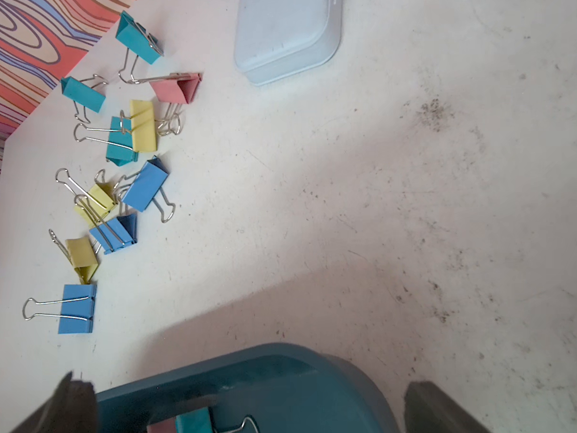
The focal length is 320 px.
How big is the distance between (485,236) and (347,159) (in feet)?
0.316

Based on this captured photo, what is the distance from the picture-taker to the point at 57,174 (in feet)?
1.547

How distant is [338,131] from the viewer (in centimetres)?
24.8

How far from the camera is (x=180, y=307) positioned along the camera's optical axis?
287 millimetres

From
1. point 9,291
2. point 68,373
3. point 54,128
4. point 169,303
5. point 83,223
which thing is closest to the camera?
point 169,303

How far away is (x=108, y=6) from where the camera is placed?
0.493 m

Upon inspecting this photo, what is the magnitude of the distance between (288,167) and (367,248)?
8.9 centimetres

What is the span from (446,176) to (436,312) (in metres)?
0.076

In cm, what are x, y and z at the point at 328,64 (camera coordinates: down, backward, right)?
(-11.5, -26.6, 3.1)

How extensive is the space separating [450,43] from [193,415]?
0.299 meters

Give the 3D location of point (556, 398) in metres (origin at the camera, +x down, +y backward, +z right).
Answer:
(0.078, -0.162, 0.123)

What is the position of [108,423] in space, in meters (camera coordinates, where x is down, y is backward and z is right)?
(0.160, -0.251, -0.150)

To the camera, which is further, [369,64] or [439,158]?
[369,64]

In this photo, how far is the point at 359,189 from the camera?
0.755ft

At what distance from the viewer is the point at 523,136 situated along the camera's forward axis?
0.628 ft

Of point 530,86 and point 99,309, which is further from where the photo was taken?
point 99,309

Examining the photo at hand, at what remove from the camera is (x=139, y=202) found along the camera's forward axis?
334 millimetres

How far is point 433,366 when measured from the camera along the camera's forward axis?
0.613 feet

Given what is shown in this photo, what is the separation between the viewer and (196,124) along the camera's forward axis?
33.1 centimetres

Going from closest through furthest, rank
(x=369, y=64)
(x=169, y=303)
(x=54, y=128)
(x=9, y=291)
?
(x=369, y=64), (x=169, y=303), (x=9, y=291), (x=54, y=128)

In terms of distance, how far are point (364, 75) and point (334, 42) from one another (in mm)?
37

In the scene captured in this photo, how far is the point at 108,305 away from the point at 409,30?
1.232ft
